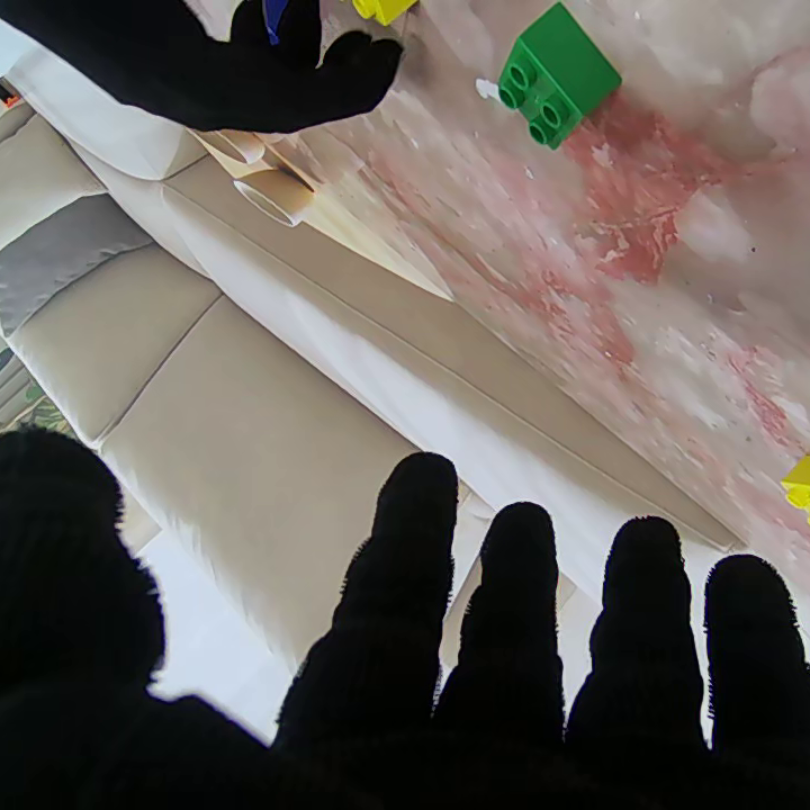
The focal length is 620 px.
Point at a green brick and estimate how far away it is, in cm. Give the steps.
Pixel: (558, 77)
Edges: (517, 110), (593, 43)
Size in the image = √((593 - 517)² + (110 - 43)²) = 101 px
True size ≈ 3.3 cm
Distance = focal length × true size / size in the image = 620 × 3.3 / 101 = 20.3 cm
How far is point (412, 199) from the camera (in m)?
0.441
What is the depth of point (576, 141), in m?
0.240
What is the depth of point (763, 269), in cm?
21.4
